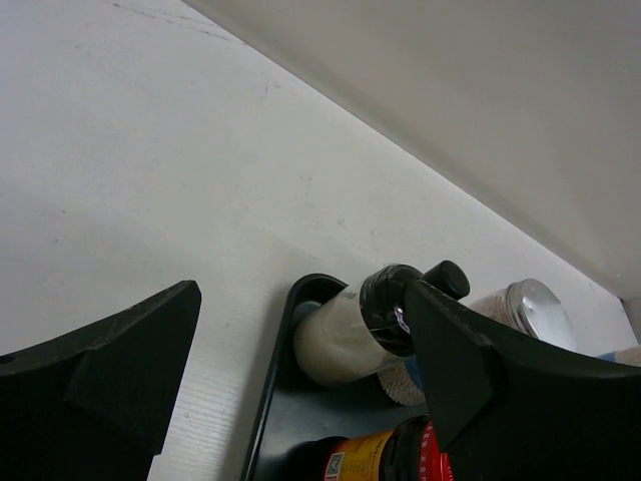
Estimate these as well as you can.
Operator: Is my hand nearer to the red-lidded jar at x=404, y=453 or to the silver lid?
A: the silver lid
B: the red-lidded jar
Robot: B
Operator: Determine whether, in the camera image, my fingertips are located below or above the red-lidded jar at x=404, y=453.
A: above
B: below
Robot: A
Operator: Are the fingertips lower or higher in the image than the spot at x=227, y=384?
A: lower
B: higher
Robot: B
